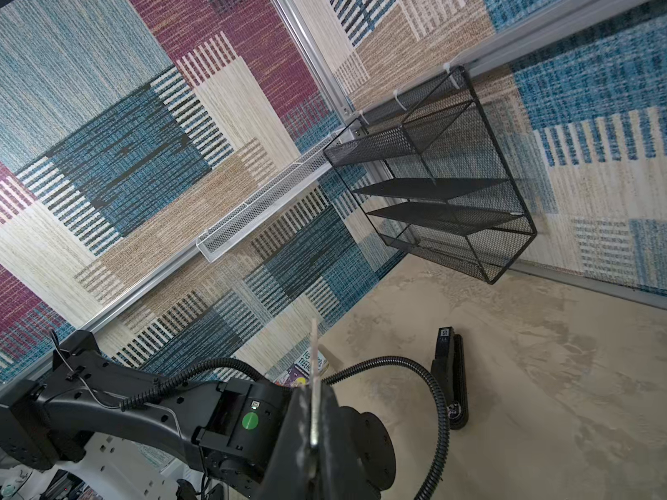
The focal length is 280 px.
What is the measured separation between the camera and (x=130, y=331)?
666 mm

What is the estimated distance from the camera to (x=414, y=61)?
1.665 feet

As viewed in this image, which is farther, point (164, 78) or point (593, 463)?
point (164, 78)

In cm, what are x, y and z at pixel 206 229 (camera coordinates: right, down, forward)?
(-32.5, -4.8, 69.3)

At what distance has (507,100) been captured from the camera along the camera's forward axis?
437mm

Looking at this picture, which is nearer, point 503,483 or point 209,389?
point 209,389

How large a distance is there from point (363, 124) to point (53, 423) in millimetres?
704

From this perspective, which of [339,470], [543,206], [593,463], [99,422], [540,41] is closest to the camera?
[339,470]

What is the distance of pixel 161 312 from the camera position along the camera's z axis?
687mm

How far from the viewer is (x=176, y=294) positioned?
2.275ft

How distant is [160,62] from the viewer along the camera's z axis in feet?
1.95

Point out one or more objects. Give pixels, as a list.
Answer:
- thin pale key [314,354]

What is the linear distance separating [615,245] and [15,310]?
3.696 feet

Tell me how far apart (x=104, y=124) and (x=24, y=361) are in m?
0.53

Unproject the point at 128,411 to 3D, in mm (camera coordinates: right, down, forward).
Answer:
(-196, 143, 255)

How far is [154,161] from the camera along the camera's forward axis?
623 mm

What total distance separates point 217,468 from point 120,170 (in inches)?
24.62

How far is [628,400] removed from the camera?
35.7 centimetres
